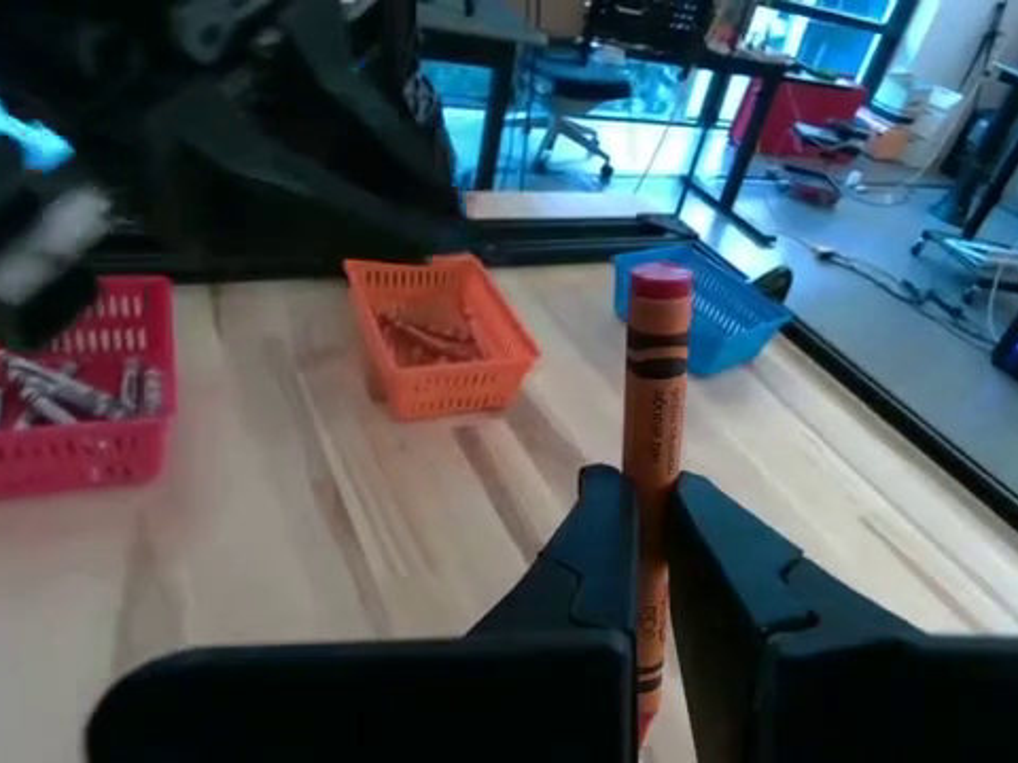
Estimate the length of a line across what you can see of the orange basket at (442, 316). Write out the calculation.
True size ≈ 11.9 cm
Edge pixels: (366, 342), (520, 322)
Size in pixels = √((520 - 366)² + (342 - 322)²) = 155 px
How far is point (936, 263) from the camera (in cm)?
372.5
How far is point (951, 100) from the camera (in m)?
4.696
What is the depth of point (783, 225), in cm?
362.3
